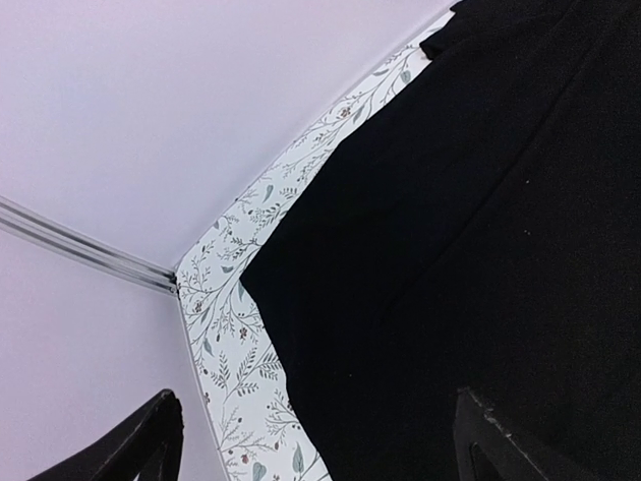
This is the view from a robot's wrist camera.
Compare the depth of the spot at pixel (383, 10) and the spot at pixel (543, 353); which is closer to the camera? the spot at pixel (543, 353)
For this image, is the camera closer to the spot at pixel (34, 185) or not, when compared with the spot at pixel (417, 358)? True or false? false
the camera and the spot at pixel (200, 319) less than 14 inches apart? True or false? false
Find the real distance, not the image one, between the spot at pixel (172, 117) and the spot at pixel (543, 353). 18 inches
How far from the camera would you say the spot at pixel (172, 117) is? 16 inches
Find the distance between the spot at pixel (258, 49) and the camera. 15 inches
Distance, the spot at pixel (383, 10) to the spot at pixel (200, 319)? 20 inches
What is the direct line distance between the spot at pixel (417, 358) and the spot at pixel (258, 49)? 15 inches
